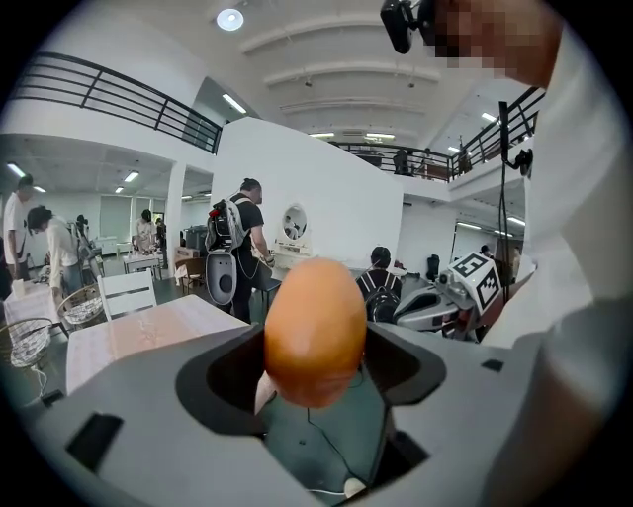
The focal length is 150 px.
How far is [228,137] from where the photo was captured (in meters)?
2.763

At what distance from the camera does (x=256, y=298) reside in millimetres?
2260

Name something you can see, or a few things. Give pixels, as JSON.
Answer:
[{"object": "food", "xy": [315, 332]}]

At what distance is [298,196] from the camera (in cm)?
253.8

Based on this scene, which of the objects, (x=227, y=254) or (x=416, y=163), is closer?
(x=227, y=254)

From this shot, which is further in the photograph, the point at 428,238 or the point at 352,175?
the point at 428,238

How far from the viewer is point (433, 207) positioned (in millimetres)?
4047

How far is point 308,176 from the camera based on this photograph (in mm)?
2456

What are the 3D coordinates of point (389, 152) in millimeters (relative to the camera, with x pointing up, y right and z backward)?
(2948, 2148, -3695)

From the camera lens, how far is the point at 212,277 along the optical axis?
1.176m

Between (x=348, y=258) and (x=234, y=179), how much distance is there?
2886 mm

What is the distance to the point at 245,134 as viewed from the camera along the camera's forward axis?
2650mm

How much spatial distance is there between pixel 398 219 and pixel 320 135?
20.876 feet

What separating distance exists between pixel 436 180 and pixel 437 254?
2379 millimetres

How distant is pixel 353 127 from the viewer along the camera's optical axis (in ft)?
18.505

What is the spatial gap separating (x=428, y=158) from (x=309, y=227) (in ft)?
13.898

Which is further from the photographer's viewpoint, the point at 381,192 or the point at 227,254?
the point at 381,192

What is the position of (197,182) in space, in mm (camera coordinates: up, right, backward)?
(2132, -3658, -3604)
